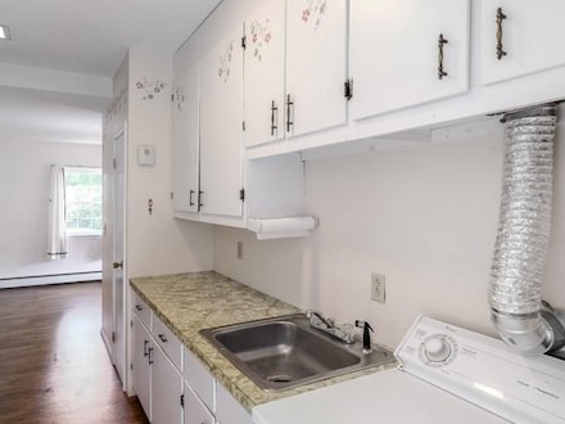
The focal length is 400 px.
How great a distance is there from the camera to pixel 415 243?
138 centimetres

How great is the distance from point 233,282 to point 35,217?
5085mm

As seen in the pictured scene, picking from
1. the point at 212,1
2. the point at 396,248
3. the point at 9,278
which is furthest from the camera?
the point at 9,278

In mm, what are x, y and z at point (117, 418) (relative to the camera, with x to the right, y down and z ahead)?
(-1071, 1332, 2536)

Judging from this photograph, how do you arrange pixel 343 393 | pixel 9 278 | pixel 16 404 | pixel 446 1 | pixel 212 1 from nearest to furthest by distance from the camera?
pixel 446 1
pixel 343 393
pixel 212 1
pixel 16 404
pixel 9 278

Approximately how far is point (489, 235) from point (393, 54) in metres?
0.57

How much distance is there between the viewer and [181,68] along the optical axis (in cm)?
266

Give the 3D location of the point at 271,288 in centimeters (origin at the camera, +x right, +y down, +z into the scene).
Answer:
(-7, 42, 222)

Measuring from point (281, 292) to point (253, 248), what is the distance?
15.3 inches

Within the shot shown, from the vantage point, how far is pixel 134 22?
2.33 metres

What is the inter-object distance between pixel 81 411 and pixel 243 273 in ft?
4.72

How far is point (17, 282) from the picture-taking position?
19.8ft

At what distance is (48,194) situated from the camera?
621 centimetres

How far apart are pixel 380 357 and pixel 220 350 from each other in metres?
0.57

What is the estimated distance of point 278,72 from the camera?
5.11ft

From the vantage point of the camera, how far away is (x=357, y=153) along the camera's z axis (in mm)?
1608

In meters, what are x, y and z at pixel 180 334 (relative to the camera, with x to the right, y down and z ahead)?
(-0.43, 0.52, 1.66)

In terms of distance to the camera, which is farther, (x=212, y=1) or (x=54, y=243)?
(x=54, y=243)

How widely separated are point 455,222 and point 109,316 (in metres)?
3.26

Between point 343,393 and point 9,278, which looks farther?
point 9,278

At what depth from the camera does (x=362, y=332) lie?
1560 millimetres

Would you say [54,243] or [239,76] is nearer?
[239,76]

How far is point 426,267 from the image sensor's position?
4.39ft
